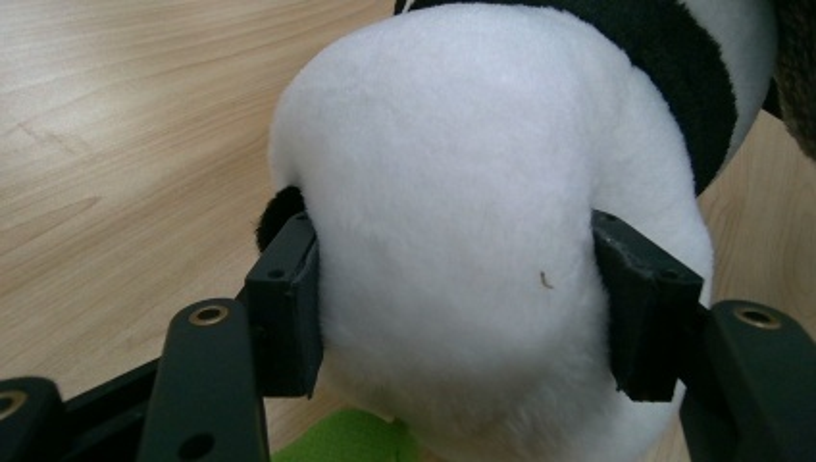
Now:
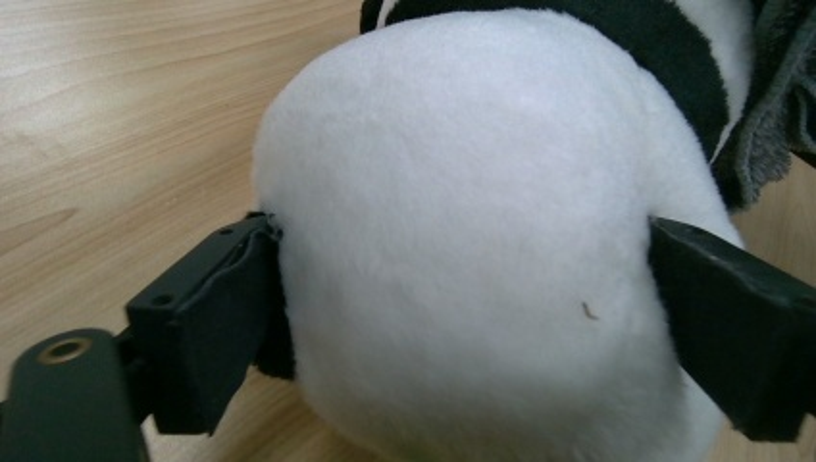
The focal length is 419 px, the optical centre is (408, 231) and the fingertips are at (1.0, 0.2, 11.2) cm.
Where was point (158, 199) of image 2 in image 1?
[172, 187]
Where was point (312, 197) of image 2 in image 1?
[309, 162]
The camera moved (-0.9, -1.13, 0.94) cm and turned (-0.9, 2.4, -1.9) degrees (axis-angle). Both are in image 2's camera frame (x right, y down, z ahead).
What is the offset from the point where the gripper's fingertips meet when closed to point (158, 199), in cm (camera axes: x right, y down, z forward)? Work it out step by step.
Match in image 1: (172, 187)
Lens distortion: small
Without the rotation = (172, 187) rotated by (0.9, -2.4, 1.9) degrees = (150, 171)
Parallax in y = 171 - 199 = -28 px
Pixels from centre = 171 - 231 = -60 px
Depth = (focal length * move down - pixels from centre * move ahead) / parallax = (419 * (-1.13) - (-60) * 0.94) / (-28) = (-473.47 - (-56.4)) / (-28) = -417.07 / (-28) = 14.9 cm
Right of the camera = (x - centre x) * depth / focal length = (158 - 408) * 14.9 / 419 = -8.9 cm
Down from the camera = (y - centre y) * depth / focal length = (199 - 231) * 14.9 / 419 = -1.1 cm
From the fingertips = (right, down, depth) - fingertips = (-8.9, -1.1, 14.9) - (1.0, 0.2, 11.2) = (-9.9, -1.3, 3.7) cm
Would the fingertips close on that exact spot? no
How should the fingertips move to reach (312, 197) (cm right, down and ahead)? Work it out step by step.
Match in image 1: (309, 162)
Lens distortion: small
Without the rotation = (309, 162) rotated by (0.9, -2.4, 1.9) degrees = (292, 151)
Parallax in y = 151 - 197 = -46 px
Pixels from centre = 151 - 231 = -80 px
Depth = (focal length * move down - pixels from centre * move ahead) / parallax = (419 * (-1.13) - (-80) * 0.94) / (-46) = (-473.47 - (-75.2)) / (-46) = -398.27 / (-46) = 8.7 cm
Right of the camera = (x - centre x) * depth / focal length = (312 - 408) * 8.7 / 419 = -2.0 cm
Down from the camera = (y - centre y) * depth / focal length = (197 - 231) * 8.7 / 419 = -0.7 cm
From the fingertips = (right, down, depth) - fingertips = (-2.0, -0.7, 8.7) - (1.0, 0.2, 11.2) = (-3.0, -0.9, -2.5) cm
Would the fingertips close on that exact spot? maybe
